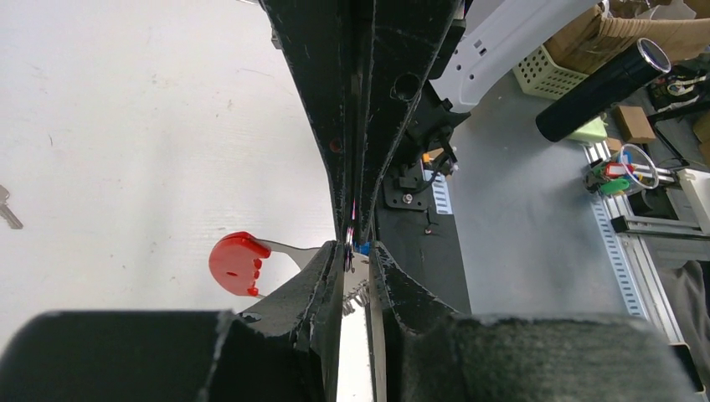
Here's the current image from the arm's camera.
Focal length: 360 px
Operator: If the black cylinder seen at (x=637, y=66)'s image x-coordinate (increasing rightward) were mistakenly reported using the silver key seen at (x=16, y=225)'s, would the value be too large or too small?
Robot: Too small.
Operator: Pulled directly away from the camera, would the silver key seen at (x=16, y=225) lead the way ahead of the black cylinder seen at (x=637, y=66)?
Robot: No.
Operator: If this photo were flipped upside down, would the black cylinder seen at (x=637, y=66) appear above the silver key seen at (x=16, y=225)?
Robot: No.
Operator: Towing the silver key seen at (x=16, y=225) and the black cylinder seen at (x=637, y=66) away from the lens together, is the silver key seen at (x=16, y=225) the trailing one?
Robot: Yes.
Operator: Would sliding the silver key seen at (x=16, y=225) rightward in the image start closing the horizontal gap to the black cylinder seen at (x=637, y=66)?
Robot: Yes.
